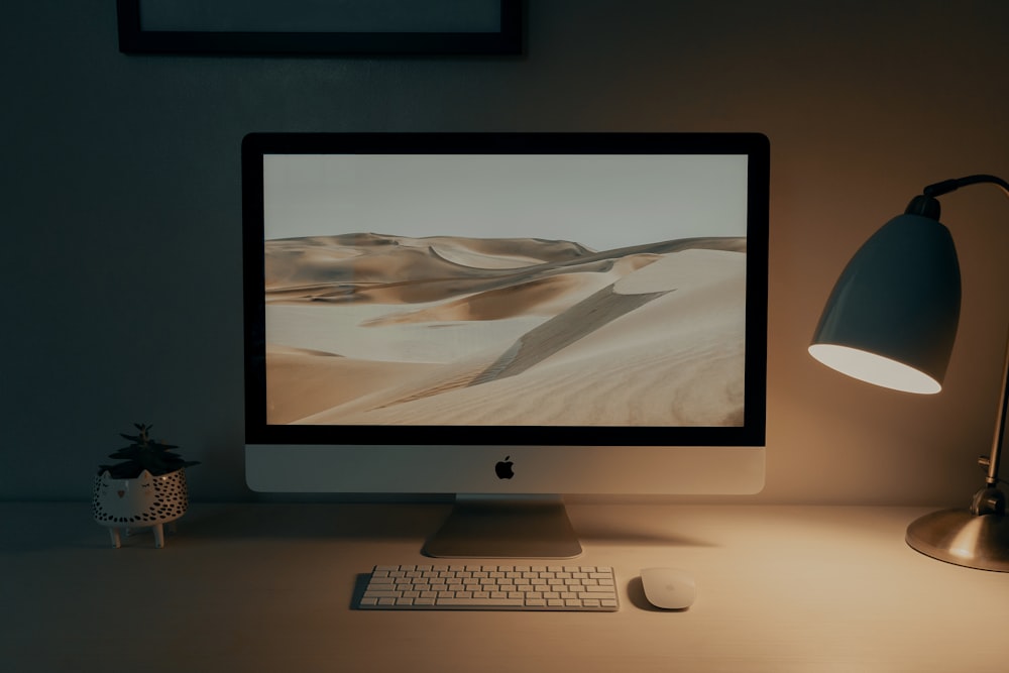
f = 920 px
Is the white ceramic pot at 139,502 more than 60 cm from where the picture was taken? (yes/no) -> yes
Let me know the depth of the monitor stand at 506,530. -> around 115 cm
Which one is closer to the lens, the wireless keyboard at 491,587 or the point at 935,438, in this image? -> the wireless keyboard at 491,587
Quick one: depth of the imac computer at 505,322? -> around 112 cm
